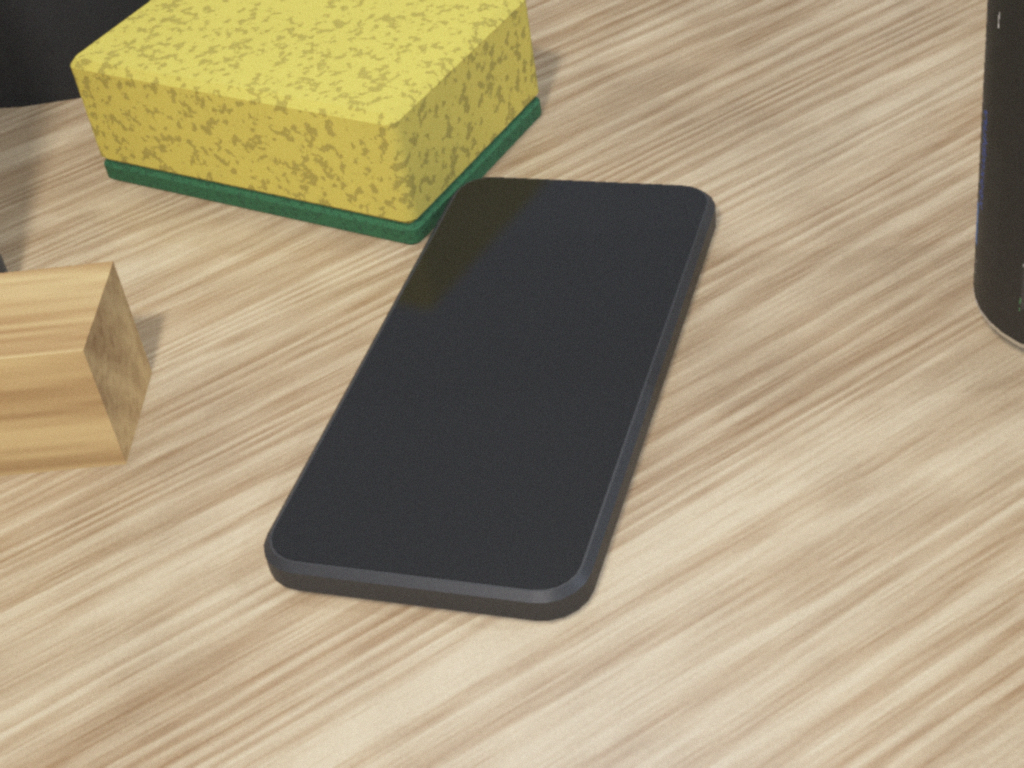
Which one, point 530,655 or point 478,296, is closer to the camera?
point 530,655

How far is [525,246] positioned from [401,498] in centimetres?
8.9

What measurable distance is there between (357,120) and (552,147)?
6.8 centimetres

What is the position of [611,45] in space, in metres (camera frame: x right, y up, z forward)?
(0.029, 0.100, 0.492)

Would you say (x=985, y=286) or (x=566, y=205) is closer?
(x=985, y=286)

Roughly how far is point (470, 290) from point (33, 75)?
0.19 metres

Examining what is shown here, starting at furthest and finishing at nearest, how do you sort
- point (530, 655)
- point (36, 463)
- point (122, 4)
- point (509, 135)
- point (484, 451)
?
point (122, 4), point (509, 135), point (36, 463), point (484, 451), point (530, 655)

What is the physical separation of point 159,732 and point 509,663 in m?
0.07

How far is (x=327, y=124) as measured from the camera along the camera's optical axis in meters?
0.41

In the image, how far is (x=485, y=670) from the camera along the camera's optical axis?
31.2 centimetres

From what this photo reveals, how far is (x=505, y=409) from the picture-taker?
0.36 m

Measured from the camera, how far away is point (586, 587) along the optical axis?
1.043 ft

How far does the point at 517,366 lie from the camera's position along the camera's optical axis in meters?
0.37

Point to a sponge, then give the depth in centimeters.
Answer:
(313,104), 41.1 centimeters

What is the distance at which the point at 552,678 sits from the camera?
12.14 inches

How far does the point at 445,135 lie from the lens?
1.386 feet

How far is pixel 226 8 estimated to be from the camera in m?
0.46

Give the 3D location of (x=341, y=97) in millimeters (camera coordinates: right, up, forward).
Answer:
(-42, 71, 411)
